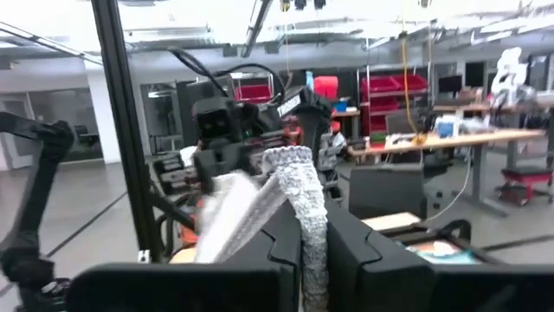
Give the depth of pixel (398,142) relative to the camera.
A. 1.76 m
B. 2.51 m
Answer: B. 2.51 m
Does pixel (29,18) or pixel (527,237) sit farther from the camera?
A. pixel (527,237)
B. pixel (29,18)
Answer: B. pixel (29,18)
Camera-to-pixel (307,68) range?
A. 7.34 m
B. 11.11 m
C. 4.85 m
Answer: C. 4.85 m
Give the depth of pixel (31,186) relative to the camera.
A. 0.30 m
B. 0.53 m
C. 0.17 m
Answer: B. 0.53 m
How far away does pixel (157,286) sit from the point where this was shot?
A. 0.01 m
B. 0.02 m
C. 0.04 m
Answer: C. 0.04 m
